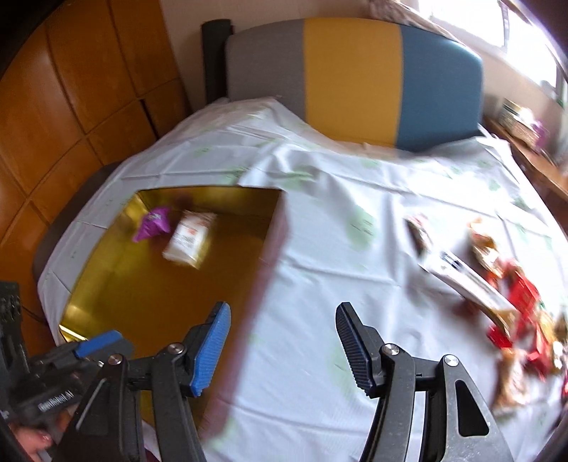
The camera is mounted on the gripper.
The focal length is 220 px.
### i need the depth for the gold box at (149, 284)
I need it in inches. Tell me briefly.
Depth: 10.0 inches.

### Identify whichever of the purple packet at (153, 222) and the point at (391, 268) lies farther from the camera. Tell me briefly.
The purple packet at (153, 222), it's more distant.

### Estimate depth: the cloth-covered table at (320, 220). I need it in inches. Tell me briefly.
I'd say 11.2 inches.

